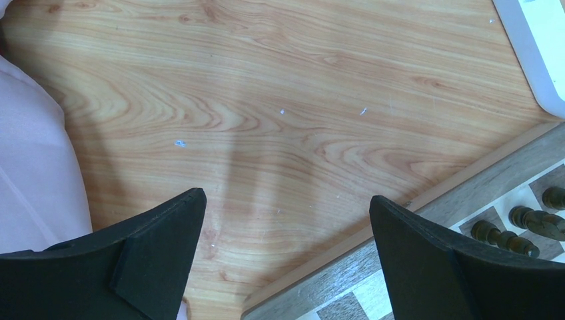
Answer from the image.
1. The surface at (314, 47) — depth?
~0.223 metres
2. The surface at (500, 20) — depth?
~0.228 metres
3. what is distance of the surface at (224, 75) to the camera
~0.221 metres
